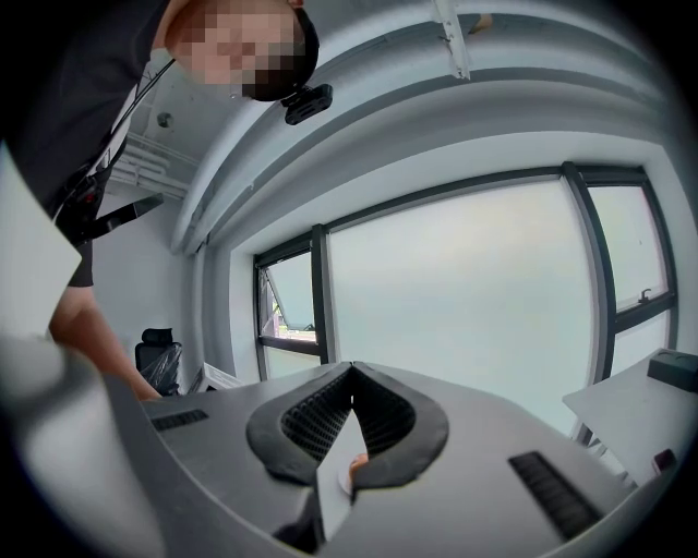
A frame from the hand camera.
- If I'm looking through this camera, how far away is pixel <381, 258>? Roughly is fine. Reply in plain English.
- In this image, the depth of pixel <381, 258> is roughly 38 inches.
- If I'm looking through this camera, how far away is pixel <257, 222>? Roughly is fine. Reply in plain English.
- In this image, the depth of pixel <257, 222> is roughly 43 inches.
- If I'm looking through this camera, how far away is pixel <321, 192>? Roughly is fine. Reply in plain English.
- In this image, the depth of pixel <321, 192> is roughly 31 inches.
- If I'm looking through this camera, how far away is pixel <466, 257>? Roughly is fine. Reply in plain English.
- In this image, the depth of pixel <466, 257> is roughly 29 inches.
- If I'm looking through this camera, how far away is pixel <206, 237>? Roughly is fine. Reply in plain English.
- In this image, the depth of pixel <206, 237> is roughly 61 inches.
